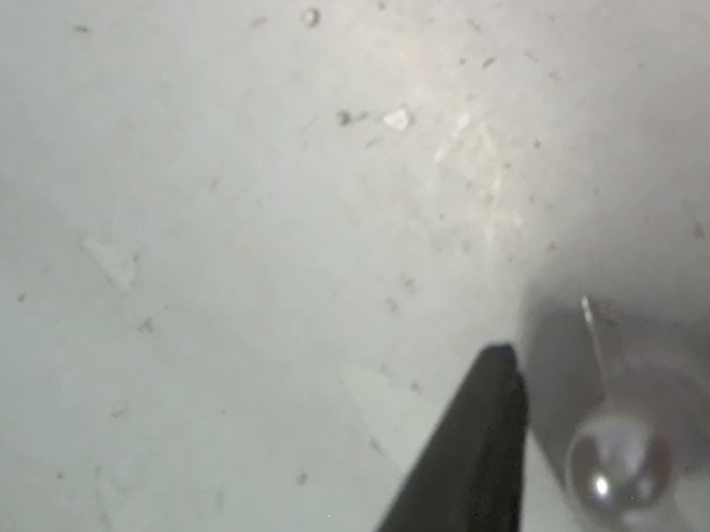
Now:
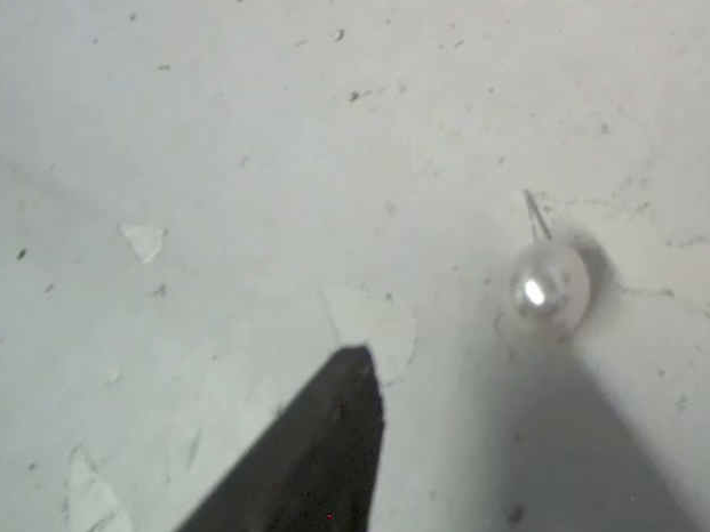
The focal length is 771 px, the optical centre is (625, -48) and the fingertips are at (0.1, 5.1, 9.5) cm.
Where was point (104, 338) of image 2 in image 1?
[97, 364]
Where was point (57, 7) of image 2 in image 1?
out of view
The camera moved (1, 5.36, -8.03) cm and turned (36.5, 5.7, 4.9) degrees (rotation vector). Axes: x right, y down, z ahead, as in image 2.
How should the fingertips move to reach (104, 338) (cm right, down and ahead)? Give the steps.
Same point in image 1: (97, 364)
Lens distortion: small
Without the rotation = (97, 364) rotated by (-36.5, -5.7, -4.9) degrees = (-688, 1976)
Parallax in y = 1976 − 338 = 1638 px
Pixels from centre = 1976 − (-48) = 2024 px
Depth = (focal length × move down − pixels from centre × move ahead) / parallax = (771 × 5.36 − 2024 × (-8.03)) / 1638 = (4132.56 − (-16252.72)) / 1638 = 20385.28 / 1638 = 12.4 cm
Right of the camera ≈ -8.4 cm
Down from the camera ≈ 5.9 cm
Offset = (right, down, depth) − fingertips = (-8.4, 5.9, 12.4) − (0.1, 5.1, 9.5) = (-8.5, 0.8, 2.9) cm
Between the fingers? no
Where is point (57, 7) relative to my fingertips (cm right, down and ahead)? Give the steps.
Same point in image 1: out of view, so can't triangulate
Depth ≈ 15.8 cm
Right of the camera = (x − centre x) × depth / focal length = (57 − 625) × 15.8 / 771 = -11.6 cm
Down from the camera = (y − centre y) × depth / focal length = (7 − (-48)) × 15.8 / 771 = 1.1 cm
Offset = (right, down, depth) − fingertips = (-11.6, 1.1, 15.8) − (0.1, 5.1, 9.5) = (-11.7, -4.0, 6.3) cm
Between the fingers? no
